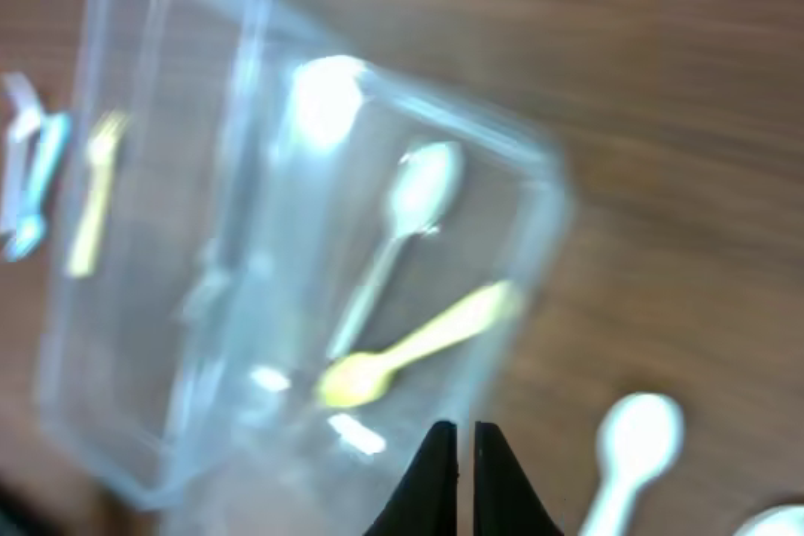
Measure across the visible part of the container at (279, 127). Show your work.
True size: about 34.4 cm
Opposite edges: (275, 490), (337, 39)
Apparent size = sqrt((337 - 275)^2 + (490 - 39)^2) = 455 px
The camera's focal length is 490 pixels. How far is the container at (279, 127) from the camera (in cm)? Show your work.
Distance = focal length * true size / apparent size = 490 * 34.4 / 455 = 37.0 cm
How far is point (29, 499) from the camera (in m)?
0.514
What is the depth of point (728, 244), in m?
0.251
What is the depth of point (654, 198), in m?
0.263
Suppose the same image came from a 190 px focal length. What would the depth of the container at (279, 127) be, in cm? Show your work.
Distance = focal length * true size / apparent size = 190 * 34.4 / 455 = 14.4 cm
